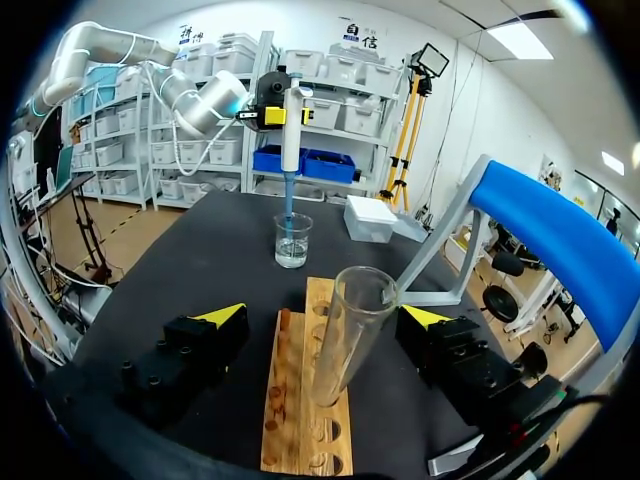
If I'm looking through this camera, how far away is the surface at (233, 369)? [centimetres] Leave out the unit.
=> 19.4
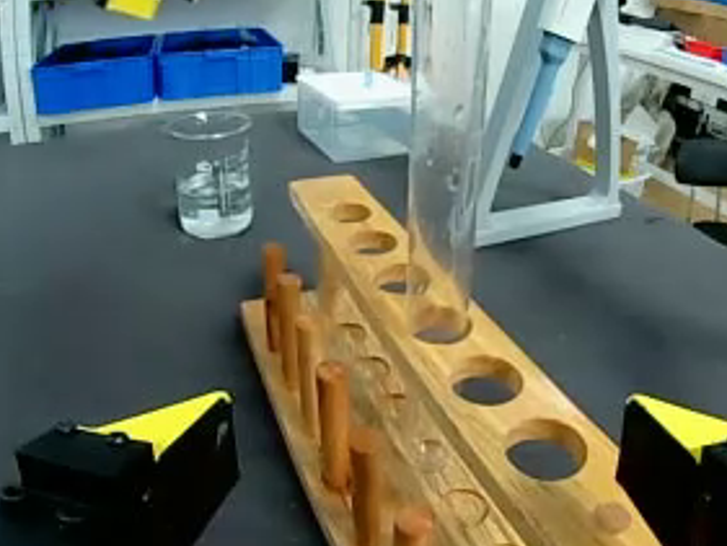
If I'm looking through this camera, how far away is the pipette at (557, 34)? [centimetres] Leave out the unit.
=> 28.5
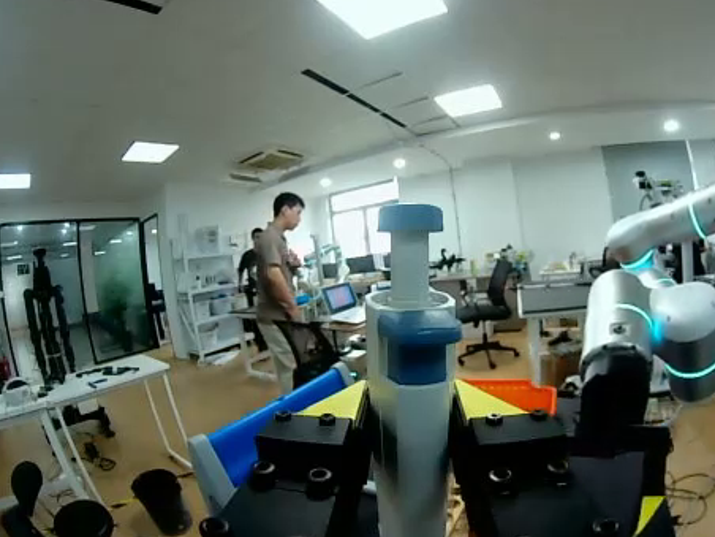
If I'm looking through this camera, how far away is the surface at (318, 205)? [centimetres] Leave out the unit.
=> 656.0
